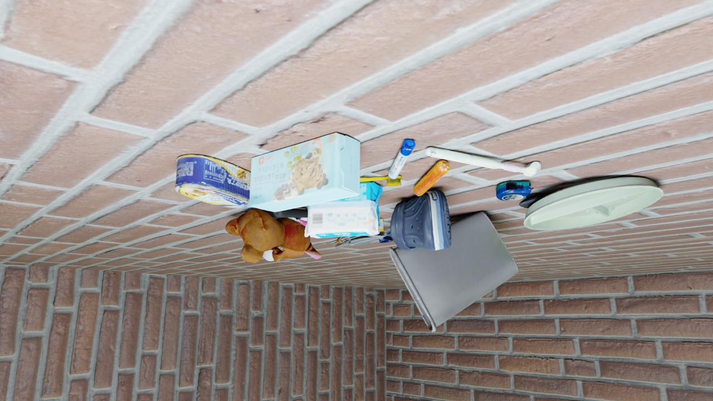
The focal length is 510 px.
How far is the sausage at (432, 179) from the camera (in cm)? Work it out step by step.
Edges: (414, 194), (447, 161)
Real size: about 7.4 cm
Apparent size = sqrt((447 - 414)^2 + (194 - 161)^2) = 47 px
Depth = focal length * real size / apparent size = 510 * 7.4 / 47 = 80.3 cm
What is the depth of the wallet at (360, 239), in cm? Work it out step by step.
Edges: (335, 243), (383, 236)
Real size: about 12.8 cm
Apparent size = sqrt((383 - 335)^2 + (243 - 236)^2) = 49 px
Depth = focal length * real size / apparent size = 510 * 12.8 / 49 = 133.2 cm
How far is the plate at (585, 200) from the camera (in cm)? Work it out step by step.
Edges: (524, 220), (662, 189)
Real size: about 25.1 cm
Apparent size = sqrt((662 - 524)^2 + (220 - 189)^2) = 141 px
Depth = focal length * real size / apparent size = 510 * 25.1 / 141 = 90.8 cm
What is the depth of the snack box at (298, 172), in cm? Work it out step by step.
Edges: (250, 183), (360, 161)
Real size: about 15.4 cm
Apparent size = sqrt((360 - 250)^2 + (183 - 161)^2) = 112 px
Depth = focal length * real size / apparent size = 510 * 15.4 / 112 = 70.1 cm
